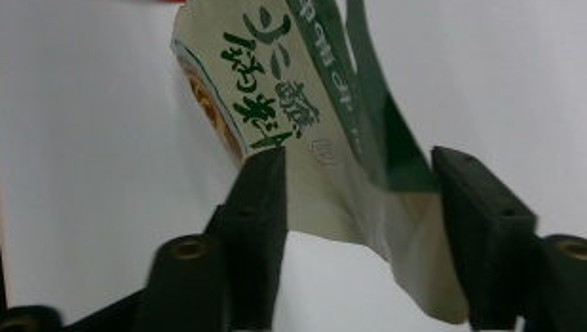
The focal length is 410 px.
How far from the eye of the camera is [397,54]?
0.874 ft

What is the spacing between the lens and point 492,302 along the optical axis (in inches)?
2.82

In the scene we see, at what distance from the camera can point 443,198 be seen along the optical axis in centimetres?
8.6

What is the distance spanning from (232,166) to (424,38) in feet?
0.500

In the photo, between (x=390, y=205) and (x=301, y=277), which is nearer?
(x=390, y=205)

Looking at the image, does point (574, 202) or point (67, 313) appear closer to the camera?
point (67, 313)

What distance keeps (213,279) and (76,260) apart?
0.198 meters

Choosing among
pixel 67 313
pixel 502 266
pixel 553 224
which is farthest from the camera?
pixel 553 224

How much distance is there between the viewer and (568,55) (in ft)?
0.915

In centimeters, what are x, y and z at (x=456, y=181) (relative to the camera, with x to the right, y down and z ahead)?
(3.3, 0.3, 8.1)

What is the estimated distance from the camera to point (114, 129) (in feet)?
0.792

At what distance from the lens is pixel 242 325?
79mm

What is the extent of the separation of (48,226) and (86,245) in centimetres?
2.2

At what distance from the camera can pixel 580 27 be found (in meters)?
0.284

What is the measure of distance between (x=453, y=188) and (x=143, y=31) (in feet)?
0.742

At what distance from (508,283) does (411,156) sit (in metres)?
0.028

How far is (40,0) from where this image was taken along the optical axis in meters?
0.249

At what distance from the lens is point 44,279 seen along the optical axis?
0.226 meters

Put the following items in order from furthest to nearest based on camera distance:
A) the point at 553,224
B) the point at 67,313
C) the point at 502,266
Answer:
the point at 553,224 → the point at 67,313 → the point at 502,266

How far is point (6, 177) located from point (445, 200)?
0.777ft

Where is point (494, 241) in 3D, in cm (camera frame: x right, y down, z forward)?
(3.4, 1.3, 6.7)

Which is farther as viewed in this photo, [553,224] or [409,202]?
[553,224]

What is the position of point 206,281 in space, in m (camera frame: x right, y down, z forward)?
(-0.013, 0.017, 0.063)
